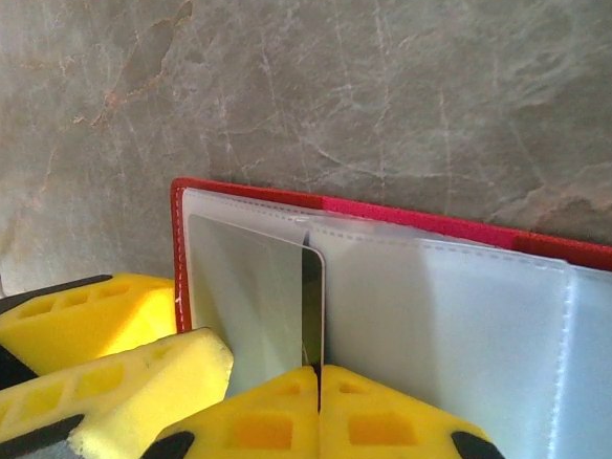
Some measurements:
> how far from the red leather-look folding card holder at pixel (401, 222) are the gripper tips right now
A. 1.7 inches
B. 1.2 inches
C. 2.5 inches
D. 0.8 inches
A
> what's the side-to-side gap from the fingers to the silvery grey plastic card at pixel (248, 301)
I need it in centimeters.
1.9 centimeters to the left.
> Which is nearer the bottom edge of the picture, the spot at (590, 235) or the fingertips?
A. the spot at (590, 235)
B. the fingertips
B
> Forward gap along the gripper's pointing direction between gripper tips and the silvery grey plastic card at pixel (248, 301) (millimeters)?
17 millimeters.
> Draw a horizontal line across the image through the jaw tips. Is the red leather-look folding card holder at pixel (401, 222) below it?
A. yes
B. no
B
